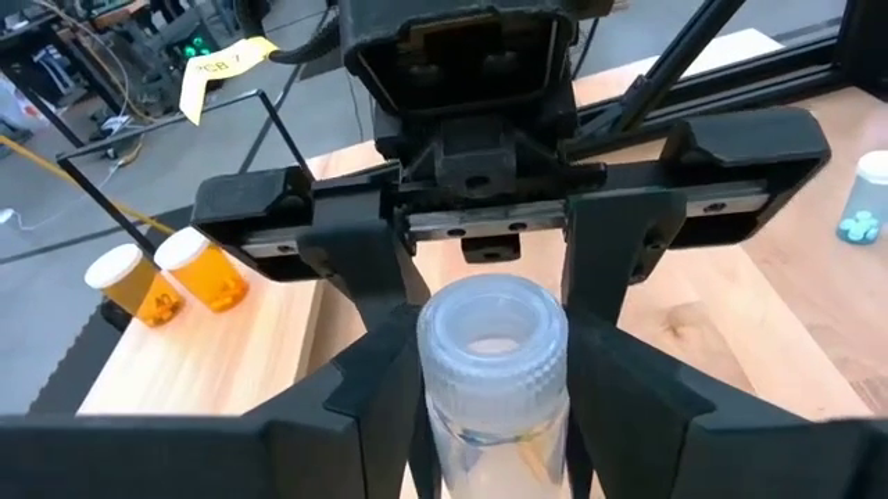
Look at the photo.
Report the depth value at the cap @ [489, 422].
0.093 metres.

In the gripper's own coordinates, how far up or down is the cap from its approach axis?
Down by 0.009 metres.

